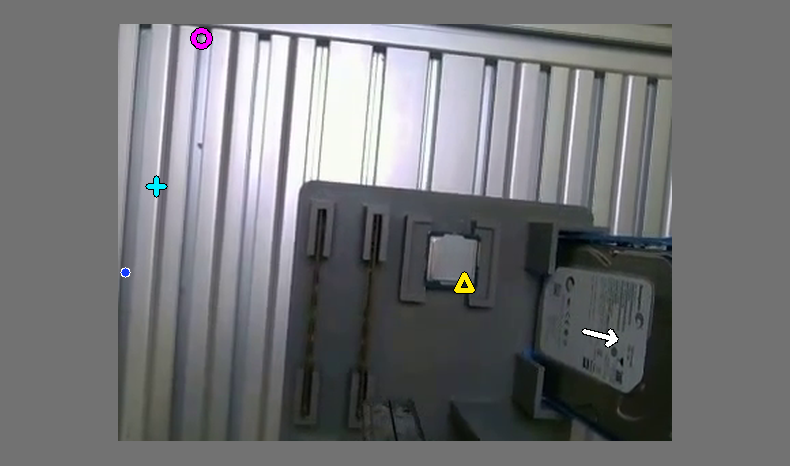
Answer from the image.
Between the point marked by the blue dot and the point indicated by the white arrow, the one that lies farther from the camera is the point marked by the blue dot.
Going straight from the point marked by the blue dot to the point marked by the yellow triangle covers 22.9 centimetres.
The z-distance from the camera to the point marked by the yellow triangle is 36.5 centimetres.
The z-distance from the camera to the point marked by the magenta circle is 35.7 centimetres.
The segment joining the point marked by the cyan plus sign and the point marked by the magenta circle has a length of 10.5 centimetres.
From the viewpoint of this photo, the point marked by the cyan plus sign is 35.1 centimetres away.
